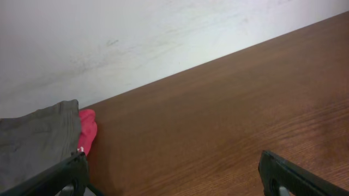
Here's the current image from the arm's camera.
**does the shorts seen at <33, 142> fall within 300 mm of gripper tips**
no

